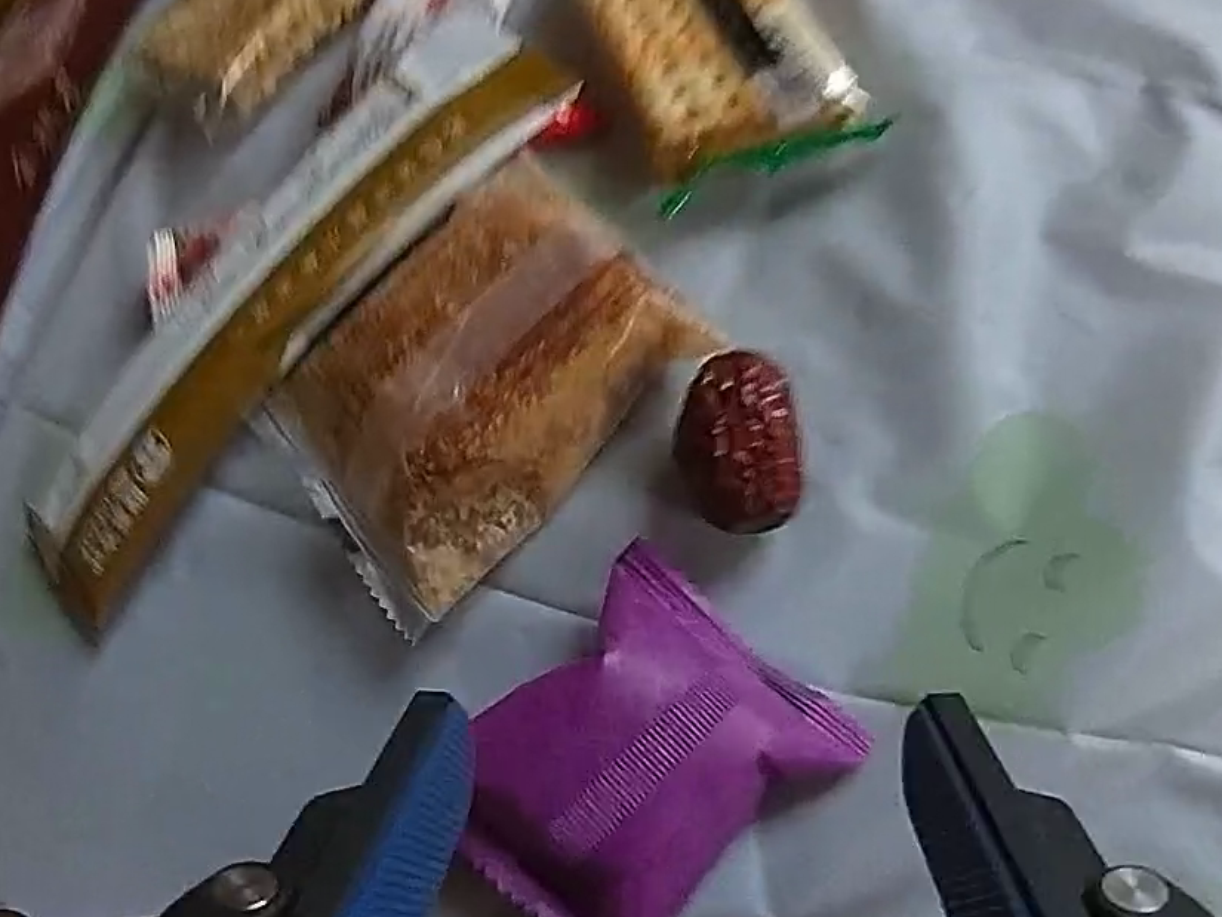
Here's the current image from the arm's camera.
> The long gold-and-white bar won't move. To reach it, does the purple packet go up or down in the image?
up
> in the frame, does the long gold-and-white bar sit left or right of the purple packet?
left
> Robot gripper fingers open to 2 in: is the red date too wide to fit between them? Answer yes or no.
no
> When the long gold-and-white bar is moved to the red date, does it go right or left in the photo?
right
